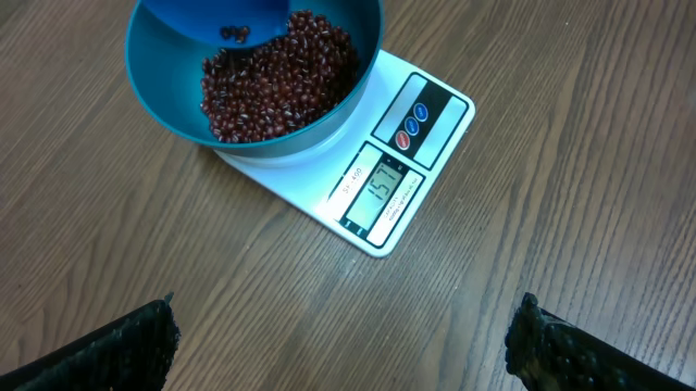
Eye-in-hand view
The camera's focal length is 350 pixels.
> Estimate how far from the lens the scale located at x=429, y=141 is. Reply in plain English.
Maybe 28.2 centimeters.
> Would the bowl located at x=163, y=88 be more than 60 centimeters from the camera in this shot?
No.
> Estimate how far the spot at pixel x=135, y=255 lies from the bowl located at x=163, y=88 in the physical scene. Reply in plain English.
It's about 14.6 centimeters.
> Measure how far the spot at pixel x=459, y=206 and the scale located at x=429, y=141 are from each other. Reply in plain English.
Close to 5.8 centimeters.
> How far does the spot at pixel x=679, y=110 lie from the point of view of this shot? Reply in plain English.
28.5 centimeters from the camera.
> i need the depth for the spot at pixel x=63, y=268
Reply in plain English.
It's 30.1 centimeters away.
